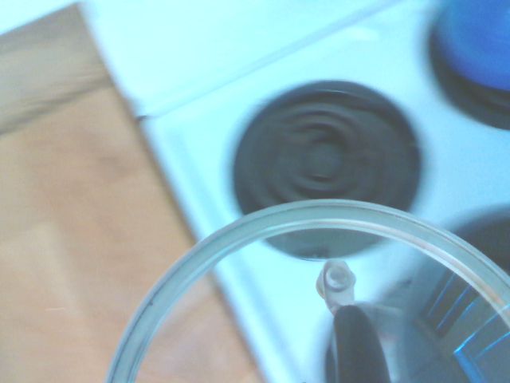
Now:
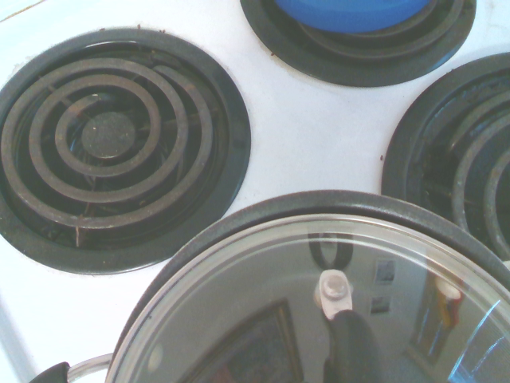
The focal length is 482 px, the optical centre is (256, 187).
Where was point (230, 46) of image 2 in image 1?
[414, 95]
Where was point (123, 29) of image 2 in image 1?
[331, 81]
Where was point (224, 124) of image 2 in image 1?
[414, 155]
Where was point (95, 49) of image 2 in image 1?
[312, 96]
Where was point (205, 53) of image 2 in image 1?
[395, 101]
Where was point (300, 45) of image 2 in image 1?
[472, 96]
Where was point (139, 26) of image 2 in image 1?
[342, 79]
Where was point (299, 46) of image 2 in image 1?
[471, 97]
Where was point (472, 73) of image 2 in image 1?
out of view
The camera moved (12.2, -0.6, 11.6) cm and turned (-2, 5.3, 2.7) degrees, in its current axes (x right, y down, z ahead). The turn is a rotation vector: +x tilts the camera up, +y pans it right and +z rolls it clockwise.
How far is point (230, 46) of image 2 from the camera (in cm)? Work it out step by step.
In image 1: (414, 95)
Lens distortion: small
Corrected for the turn = (414, 95) rotated by (2, -5.3, -2.7) degrees = (362, 74)
Parallax in x = 362 - 230 = 132 px
Pixels from centre = 362 - 256 = 106 px
Depth = (focal length × move right - pixels from centre × move ahead) / parallax = (482 × 12.2 - 106 × 11.6) / 132 = (5880.4 - 1229.6) / 132 = 4650.8 / 132 = 35.2 cm
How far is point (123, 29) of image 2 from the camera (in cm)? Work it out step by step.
In image 1: (331, 81)
Lens distortion: small
Corrected for the turn = (331, 81) rotated by (2, -5.3, -2.7) degrees = (281, 62)
Parallax in x = 281 - 123 = 158 px
Pixels from centre = 281 - 256 = 25 px
Depth = (focal length × move right - pixels from centre × move ahead) / parallax = (482 × 12.2 - 25 × 11.6) / 158 = (5880.4 - 290) / 158 = 5590.4 / 158 = 35.4 cm
